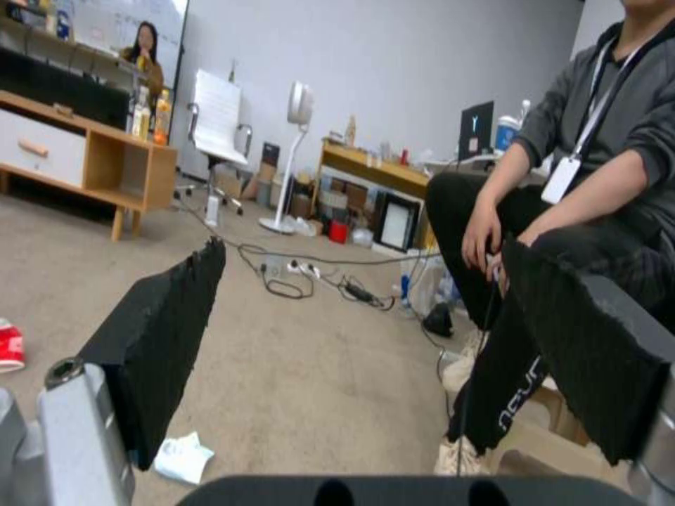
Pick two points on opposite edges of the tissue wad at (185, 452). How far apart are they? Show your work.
Actual size: about 10.4 cm
Endpoints: (173, 479), (196, 432)
Size in the image = sqrt((196 - 173)^2 + (479 - 432)^2) = 52 px
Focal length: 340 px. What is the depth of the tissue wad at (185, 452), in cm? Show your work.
Depth = focal length * actual size / size in the image = 340 * 10.4 / 52 = 68.0 cm
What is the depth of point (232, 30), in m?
4.499
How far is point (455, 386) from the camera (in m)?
1.080
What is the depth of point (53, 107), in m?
1.787
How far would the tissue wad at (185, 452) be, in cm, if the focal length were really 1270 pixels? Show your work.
Depth = focal length * actual size / size in the image = 1270 * 10.4 / 52 = 254.0 cm
